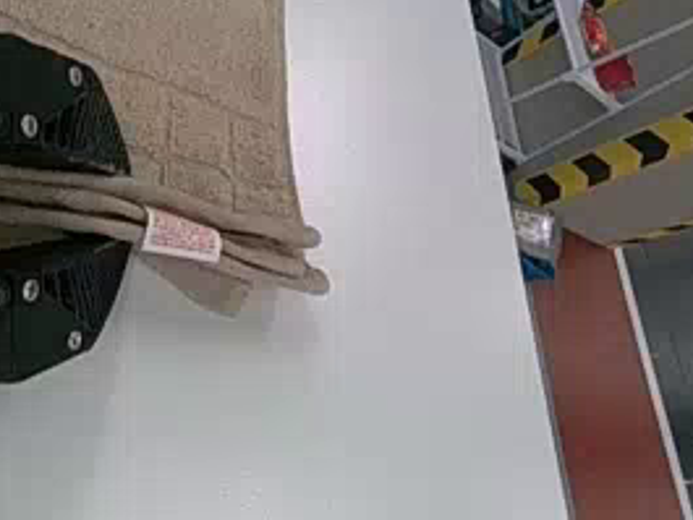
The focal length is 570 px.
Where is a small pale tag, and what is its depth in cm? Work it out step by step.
Location: (176, 239)
Endpoints: (146, 230), (221, 243)
Span in the image = √((221 − 146)² + (243 − 230)²) = 76 px
Actual span ≈ 3.1 cm
Depth = focal length × actual span ÷ span in the image = 570 × 3.1 ÷ 76 = 23.2 cm
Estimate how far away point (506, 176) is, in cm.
224.2
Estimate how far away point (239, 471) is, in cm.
21.7
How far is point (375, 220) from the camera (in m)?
0.324
